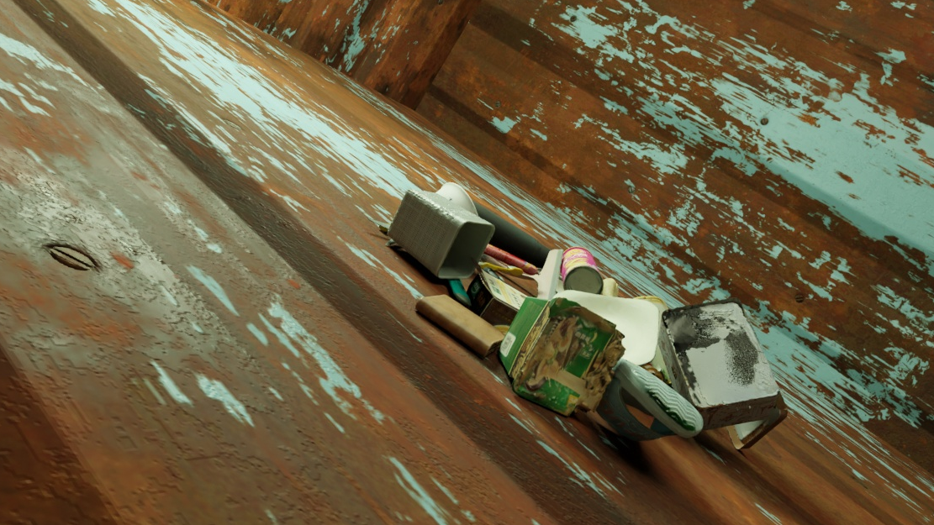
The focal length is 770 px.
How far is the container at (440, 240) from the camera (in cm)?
109.1
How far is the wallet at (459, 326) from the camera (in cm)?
93.0
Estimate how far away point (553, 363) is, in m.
0.839
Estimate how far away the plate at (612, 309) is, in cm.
112.1
